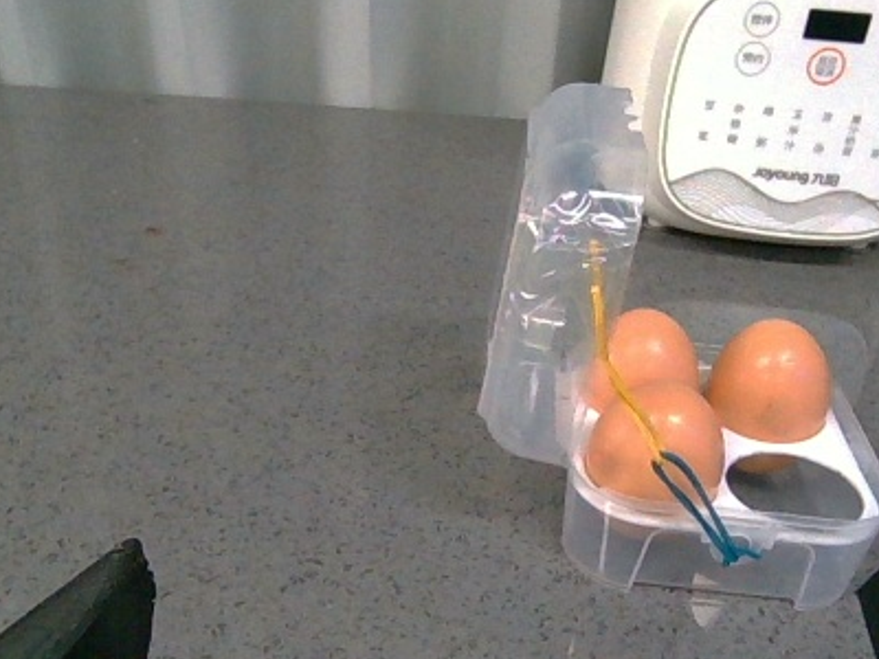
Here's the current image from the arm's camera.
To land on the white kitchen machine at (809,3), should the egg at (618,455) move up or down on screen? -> up
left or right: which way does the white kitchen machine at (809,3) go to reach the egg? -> left
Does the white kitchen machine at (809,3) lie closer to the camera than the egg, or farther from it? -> farther
